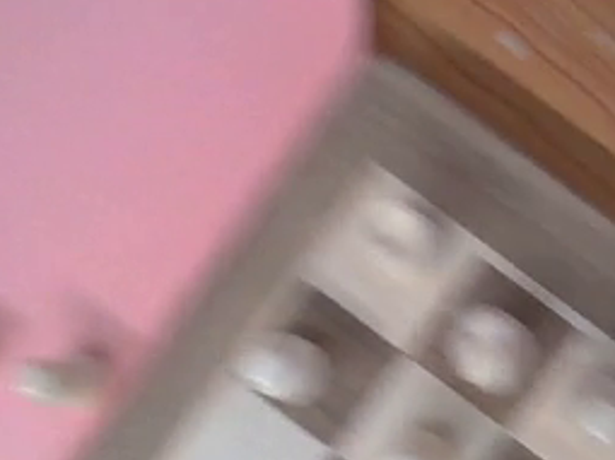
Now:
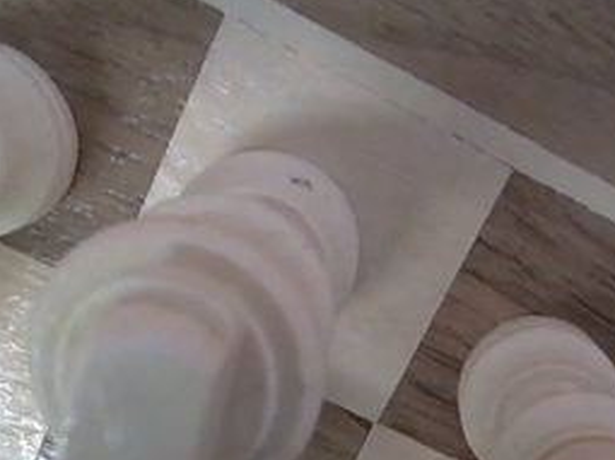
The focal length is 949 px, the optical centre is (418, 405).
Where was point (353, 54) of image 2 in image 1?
out of view
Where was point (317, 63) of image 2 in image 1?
out of view
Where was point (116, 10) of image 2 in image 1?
out of view
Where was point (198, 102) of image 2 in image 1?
out of view
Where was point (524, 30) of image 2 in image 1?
out of view
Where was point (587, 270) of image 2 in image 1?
out of view
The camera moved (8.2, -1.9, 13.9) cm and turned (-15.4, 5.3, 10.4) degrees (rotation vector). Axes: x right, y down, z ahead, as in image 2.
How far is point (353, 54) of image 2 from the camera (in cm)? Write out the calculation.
Same point in image 1: out of view, so can't triangulate
Estimated depth ≈ 8.9 cm
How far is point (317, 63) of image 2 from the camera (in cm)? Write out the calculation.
Same point in image 1: out of view, so can't triangulate
Estimated depth ≈ 8.9 cm
